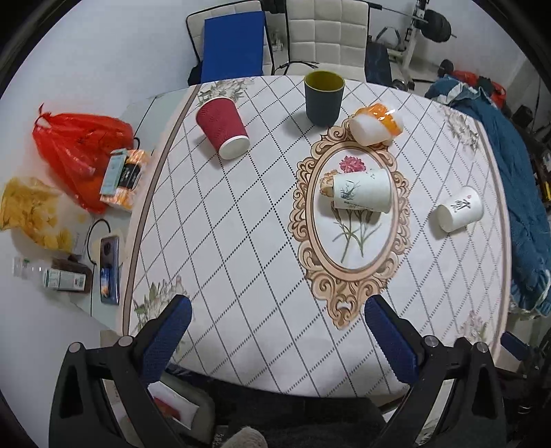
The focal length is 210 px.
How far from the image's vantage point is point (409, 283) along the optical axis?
31.2 centimetres

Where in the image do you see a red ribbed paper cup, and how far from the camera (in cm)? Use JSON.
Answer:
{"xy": [223, 127], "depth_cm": 34.6}

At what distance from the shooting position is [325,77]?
1.033 feet

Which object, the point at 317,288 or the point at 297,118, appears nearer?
the point at 317,288

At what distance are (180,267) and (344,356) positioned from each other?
0.34 metres

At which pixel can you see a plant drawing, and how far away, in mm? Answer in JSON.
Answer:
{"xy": [348, 191], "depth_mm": 303}

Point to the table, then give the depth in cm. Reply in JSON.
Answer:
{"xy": [240, 275], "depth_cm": 35.1}

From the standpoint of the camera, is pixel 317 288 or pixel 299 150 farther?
pixel 299 150

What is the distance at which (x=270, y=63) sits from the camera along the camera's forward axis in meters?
0.89

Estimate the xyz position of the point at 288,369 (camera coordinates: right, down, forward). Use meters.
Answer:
(0.019, 0.229, 0.305)

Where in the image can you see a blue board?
(232,45)

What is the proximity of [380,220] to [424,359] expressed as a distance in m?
0.32

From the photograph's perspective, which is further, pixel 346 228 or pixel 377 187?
pixel 346 228

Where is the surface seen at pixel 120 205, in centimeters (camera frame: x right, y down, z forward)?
(-34.9, -6.3, 37.3)

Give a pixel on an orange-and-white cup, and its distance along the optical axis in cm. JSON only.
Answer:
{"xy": [377, 124], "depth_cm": 31.9}

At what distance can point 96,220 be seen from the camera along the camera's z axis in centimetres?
43.4

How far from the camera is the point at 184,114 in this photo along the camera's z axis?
46.4 cm

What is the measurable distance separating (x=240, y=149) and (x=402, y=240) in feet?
1.14

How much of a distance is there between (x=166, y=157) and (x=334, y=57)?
1033 millimetres

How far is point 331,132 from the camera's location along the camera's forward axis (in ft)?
1.29

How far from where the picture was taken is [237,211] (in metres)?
0.38

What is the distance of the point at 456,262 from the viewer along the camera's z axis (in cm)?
30.4
